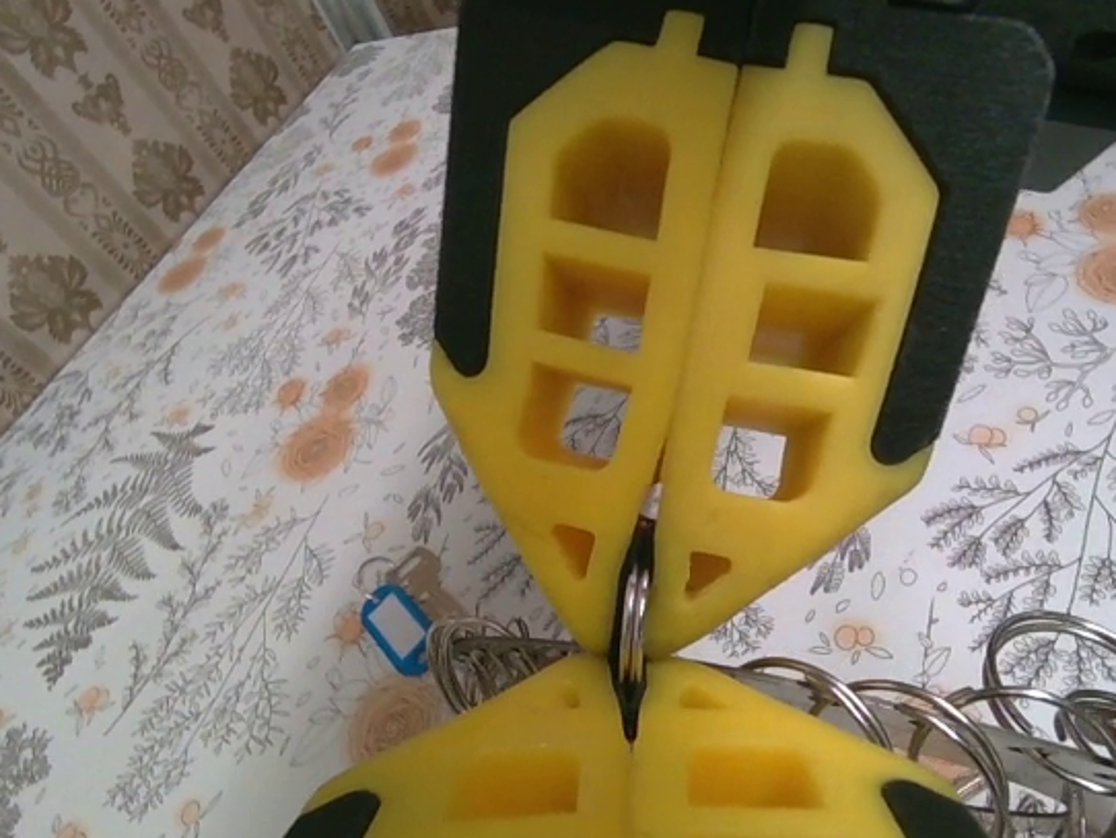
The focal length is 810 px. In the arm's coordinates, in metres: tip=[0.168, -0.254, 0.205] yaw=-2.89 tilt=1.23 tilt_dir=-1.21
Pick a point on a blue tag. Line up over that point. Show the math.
Blue tag: at (394, 631)
Going straight down, the gripper lands at: (629, 696)
Error right in the image ≈ -0.158 m
Error up in the image ≈ 0.124 m
Image right, in the arm's axes = (cos(yaw), sin(yaw)) = (cos(-2.89), sin(-2.89)) = (-0.969, -0.249)
Image up, in the arm's axes = (-sin(yaw), cos(yaw)) = (0.249, -0.969)
Move = error right × image right + error up × image up = -0.158 × (-0.969, -0.249) + 0.124 × (0.249, -0.969) = (0.184, -0.081) m
Target = tip + move = (0.168, -0.254) + (0.184, -0.081) = (0.352, -0.335) m
Distance to move = √(0.184² + (-0.081)²) = 0.201 m
Already lined up (within 0.02 m)? 0.201 ≥ 0.02, so no
